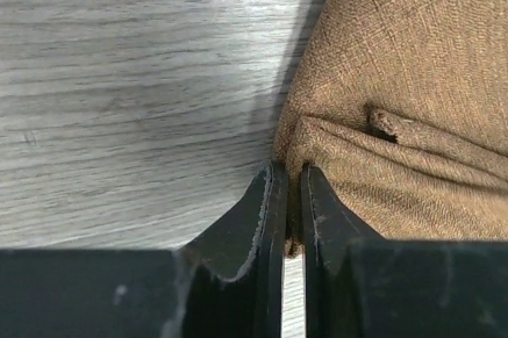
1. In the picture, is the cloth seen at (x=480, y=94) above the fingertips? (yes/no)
yes
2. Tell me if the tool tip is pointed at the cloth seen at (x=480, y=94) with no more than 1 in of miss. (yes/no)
no
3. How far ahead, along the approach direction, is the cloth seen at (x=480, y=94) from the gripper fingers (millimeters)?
41 mm
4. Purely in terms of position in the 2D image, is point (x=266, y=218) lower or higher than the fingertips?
lower
